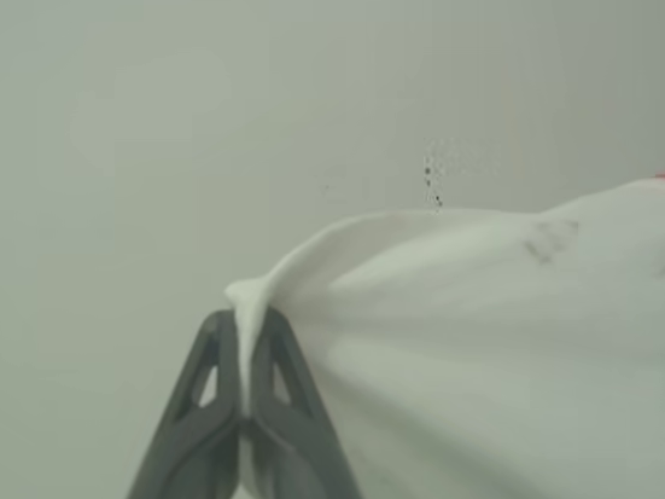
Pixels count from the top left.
What's the depth of pixel [660, 119] in this frame (meters)?
0.545

Pixel [94, 434] — depth (meters)?
0.494

What's the straight distance from pixel [111, 358] over to pixel [94, 434] (meters)?
0.070

How much distance separates the camera from pixel [174, 343] (meters)?
0.503

Depth to pixel [111, 358], please. I need it in meters.
0.500

What's the depth to pixel [97, 208] (meters)?
0.505

If you stretched a string from pixel [660, 119] straight to pixel [165, 138], how long would it be (meters)?
0.431

